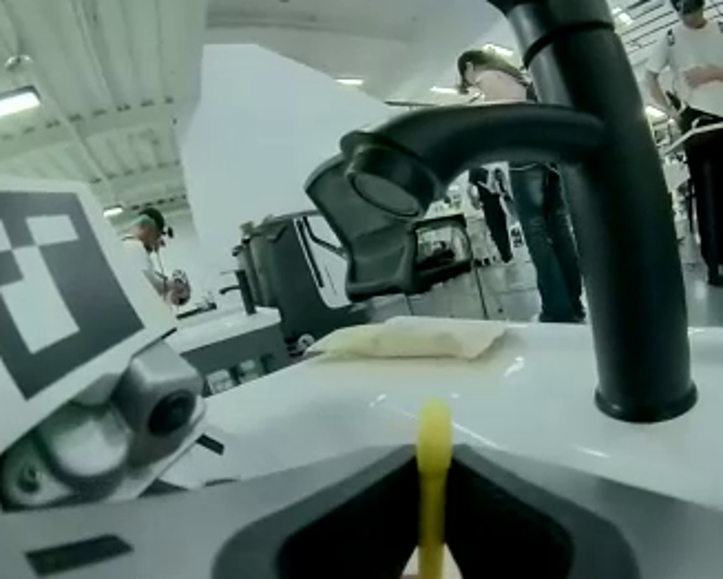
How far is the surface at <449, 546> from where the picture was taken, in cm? 9
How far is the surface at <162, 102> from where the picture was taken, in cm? 297
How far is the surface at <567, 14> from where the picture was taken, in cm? 8
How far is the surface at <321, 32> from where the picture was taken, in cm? 596
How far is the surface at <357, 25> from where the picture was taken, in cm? 588
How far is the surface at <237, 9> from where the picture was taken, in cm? 496
